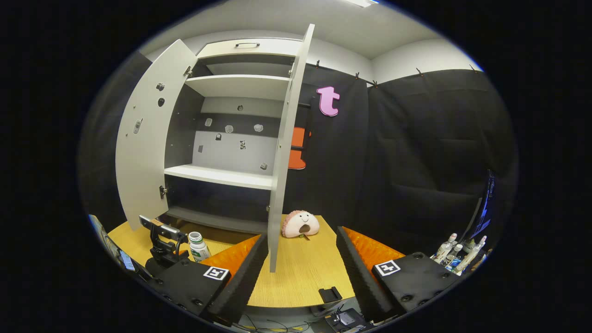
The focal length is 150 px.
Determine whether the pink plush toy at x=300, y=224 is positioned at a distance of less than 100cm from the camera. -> Yes.
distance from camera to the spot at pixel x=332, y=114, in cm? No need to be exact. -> 101cm.
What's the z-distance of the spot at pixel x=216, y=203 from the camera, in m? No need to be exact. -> 0.72m.
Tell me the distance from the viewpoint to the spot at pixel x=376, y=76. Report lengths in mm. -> 1091mm.
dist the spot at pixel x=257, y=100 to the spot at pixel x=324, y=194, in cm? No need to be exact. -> 85cm.
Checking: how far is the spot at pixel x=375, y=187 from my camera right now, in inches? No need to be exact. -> 40in.
